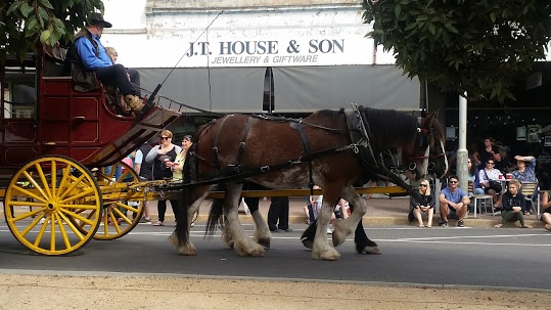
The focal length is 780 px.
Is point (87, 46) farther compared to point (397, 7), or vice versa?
point (87, 46)

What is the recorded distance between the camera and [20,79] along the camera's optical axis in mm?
9759

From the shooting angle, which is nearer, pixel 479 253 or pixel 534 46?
pixel 534 46

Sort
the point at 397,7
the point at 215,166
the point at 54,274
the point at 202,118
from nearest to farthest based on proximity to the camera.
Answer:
the point at 397,7, the point at 54,274, the point at 215,166, the point at 202,118

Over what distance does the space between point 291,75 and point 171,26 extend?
4112mm

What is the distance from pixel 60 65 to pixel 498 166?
13.1 m

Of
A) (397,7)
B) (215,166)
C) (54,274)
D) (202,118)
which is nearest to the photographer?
(397,7)

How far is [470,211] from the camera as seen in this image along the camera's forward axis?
61.6 feet

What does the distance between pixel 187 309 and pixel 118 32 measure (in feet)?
49.9

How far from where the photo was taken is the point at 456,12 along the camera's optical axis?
6.79 metres

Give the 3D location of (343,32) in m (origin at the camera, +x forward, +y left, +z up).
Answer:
(20.55, -1.77, 3.19)

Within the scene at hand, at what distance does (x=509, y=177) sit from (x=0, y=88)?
1212 centimetres

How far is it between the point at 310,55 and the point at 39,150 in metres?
12.0

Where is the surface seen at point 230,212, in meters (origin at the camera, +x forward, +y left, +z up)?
(10.28, 0.60, -0.76)

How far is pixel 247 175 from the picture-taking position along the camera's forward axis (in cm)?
981

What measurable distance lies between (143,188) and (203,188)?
2.60 ft

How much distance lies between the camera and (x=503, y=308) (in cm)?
720

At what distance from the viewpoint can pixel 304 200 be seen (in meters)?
21.2

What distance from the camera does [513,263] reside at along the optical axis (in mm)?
10452

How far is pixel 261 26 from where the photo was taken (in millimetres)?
20853

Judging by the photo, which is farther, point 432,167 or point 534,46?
point 432,167

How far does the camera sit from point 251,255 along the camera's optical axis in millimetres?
10159

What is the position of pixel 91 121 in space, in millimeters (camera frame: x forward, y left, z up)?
(9532, 2269, 416)
